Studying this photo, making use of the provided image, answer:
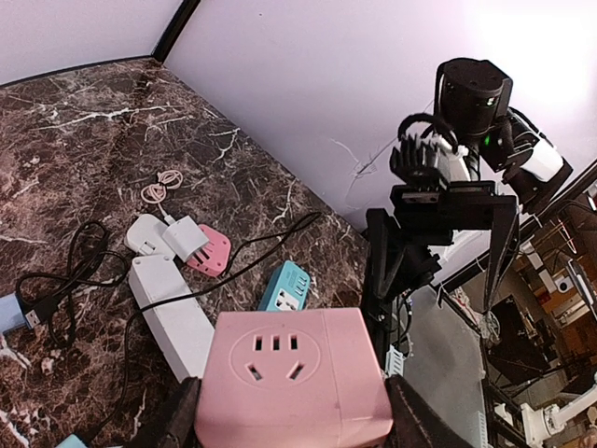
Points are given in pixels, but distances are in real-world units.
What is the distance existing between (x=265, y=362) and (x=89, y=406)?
237 millimetres

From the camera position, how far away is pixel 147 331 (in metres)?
0.302

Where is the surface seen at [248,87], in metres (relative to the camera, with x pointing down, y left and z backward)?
(-0.337, 0.103, -0.730)

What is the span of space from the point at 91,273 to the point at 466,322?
1007 mm

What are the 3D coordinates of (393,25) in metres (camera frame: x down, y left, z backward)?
(-0.428, -0.220, -0.573)

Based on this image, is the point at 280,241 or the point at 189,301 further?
the point at 280,241

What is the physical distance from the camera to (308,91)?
0.698m

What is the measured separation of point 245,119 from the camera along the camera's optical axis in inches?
30.44

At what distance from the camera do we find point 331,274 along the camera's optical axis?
1.904 feet

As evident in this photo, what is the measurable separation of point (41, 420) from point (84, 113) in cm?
43.4

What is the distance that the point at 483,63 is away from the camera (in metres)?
0.241

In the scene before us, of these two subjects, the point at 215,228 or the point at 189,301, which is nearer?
the point at 189,301

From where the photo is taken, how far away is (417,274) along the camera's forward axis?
0.554 metres

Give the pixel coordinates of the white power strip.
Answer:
(173, 317)

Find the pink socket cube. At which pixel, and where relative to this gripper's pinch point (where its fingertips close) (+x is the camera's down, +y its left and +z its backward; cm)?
[294,387], offset (-0.5, 0.1, 0.4)

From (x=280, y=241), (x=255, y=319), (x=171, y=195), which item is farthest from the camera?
(x=280, y=241)

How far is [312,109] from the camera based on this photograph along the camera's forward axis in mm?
717

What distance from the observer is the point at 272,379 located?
92 mm

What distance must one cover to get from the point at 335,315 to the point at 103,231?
1.053 ft
